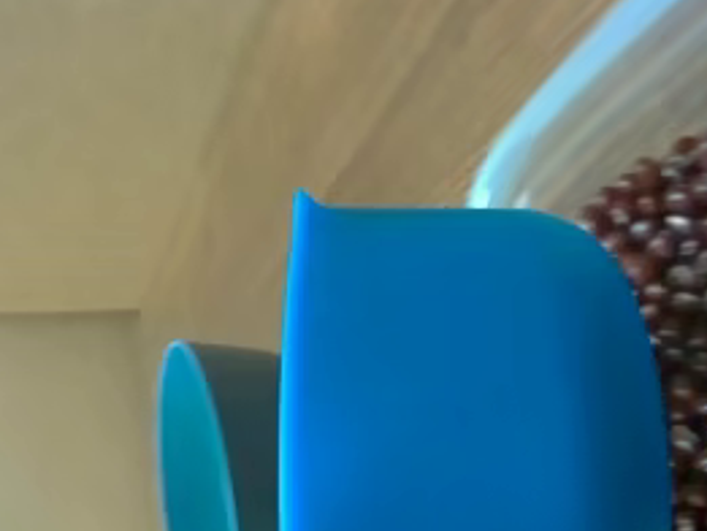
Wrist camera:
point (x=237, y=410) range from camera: 34.8 cm.
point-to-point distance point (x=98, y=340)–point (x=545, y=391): 117.1 cm.
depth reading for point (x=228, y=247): 72.3 cm.
